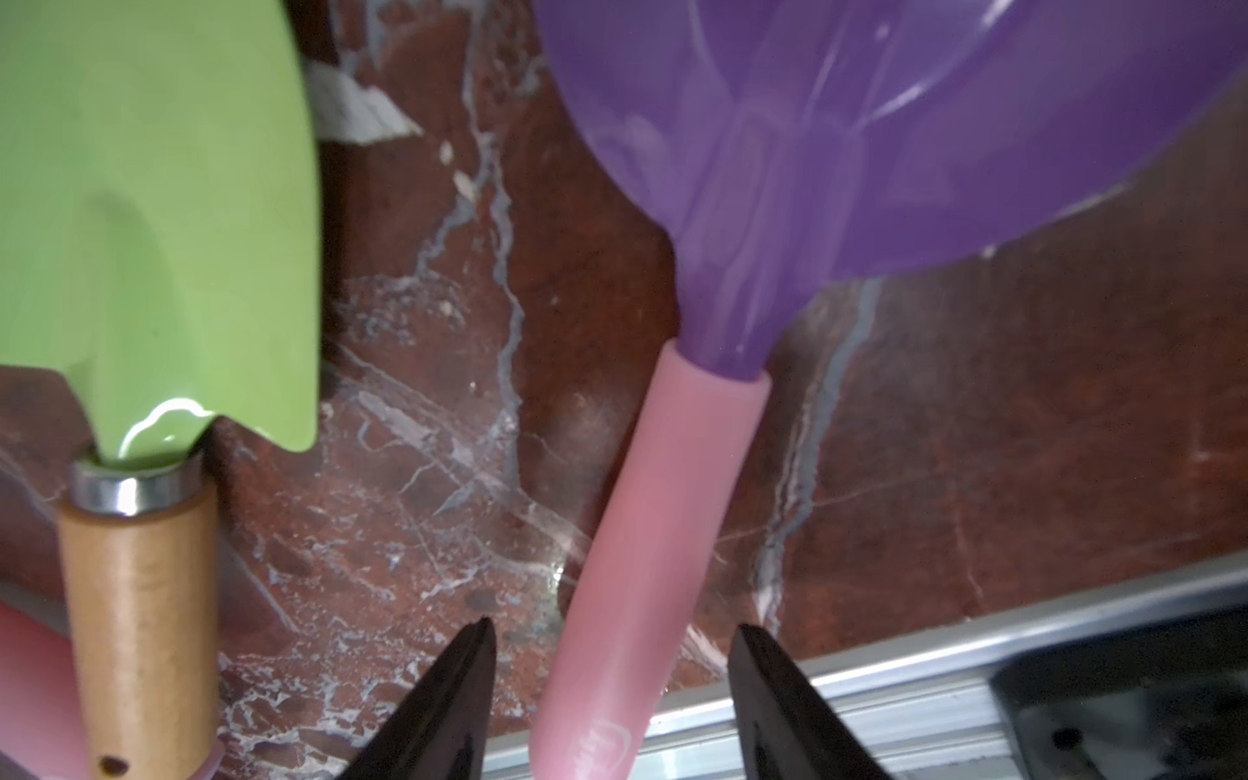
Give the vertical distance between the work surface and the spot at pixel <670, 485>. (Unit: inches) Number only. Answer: 0.7
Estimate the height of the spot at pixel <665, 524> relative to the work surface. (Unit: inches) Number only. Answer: 0.7
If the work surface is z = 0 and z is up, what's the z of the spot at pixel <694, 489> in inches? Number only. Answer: 0.7
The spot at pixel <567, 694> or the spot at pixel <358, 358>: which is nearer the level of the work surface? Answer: spot at pixel <358, 358>
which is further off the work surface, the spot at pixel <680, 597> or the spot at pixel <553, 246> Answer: spot at pixel <680, 597>
